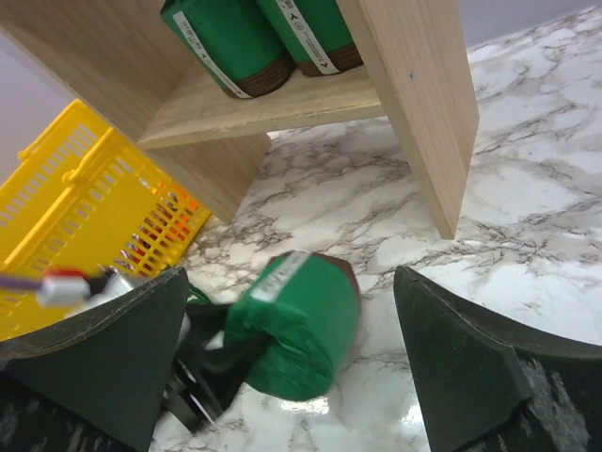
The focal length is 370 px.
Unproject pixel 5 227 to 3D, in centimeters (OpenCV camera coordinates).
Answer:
(-56.4, -0.1, 69.0)

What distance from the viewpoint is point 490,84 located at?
0.539 m

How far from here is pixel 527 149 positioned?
1.480 feet

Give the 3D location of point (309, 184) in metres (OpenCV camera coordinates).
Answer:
(0.011, -0.073, 0.617)

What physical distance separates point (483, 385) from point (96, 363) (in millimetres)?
86

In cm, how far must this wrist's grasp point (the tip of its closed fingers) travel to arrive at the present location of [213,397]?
16.7

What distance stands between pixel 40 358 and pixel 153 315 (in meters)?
0.049

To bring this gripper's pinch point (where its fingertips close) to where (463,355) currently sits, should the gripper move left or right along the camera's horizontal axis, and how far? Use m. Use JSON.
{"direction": "right", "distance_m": 0.043}

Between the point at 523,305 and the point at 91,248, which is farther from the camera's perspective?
the point at 91,248

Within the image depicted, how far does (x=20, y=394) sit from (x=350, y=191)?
0.520 metres

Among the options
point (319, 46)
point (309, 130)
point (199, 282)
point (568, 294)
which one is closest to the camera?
point (319, 46)

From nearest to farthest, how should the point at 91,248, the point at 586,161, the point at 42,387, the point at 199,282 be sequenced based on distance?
the point at 42,387 → the point at 586,161 → the point at 91,248 → the point at 199,282

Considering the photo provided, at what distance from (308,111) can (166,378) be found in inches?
10.67

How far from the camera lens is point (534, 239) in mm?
390

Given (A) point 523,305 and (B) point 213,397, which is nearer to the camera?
(B) point 213,397

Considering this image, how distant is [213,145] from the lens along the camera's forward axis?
625 mm

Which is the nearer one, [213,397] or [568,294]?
[213,397]

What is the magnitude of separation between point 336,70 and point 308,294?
207 millimetres

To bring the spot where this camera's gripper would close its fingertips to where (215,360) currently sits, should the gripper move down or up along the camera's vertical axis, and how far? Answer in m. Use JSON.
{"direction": "down", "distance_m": 0.072}

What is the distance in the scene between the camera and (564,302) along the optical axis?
0.345 m

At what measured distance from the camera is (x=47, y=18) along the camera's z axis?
1.376 ft

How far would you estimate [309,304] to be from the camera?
0.311 meters

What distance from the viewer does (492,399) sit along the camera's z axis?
0.072 m

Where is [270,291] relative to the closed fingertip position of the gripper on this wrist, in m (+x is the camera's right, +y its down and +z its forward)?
(-0.022, 0.034, 0.167)

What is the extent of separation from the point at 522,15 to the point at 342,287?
52.3 cm

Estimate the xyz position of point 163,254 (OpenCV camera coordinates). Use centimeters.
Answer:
(-24.6, 4.7, 64.6)

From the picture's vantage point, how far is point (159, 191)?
604 millimetres
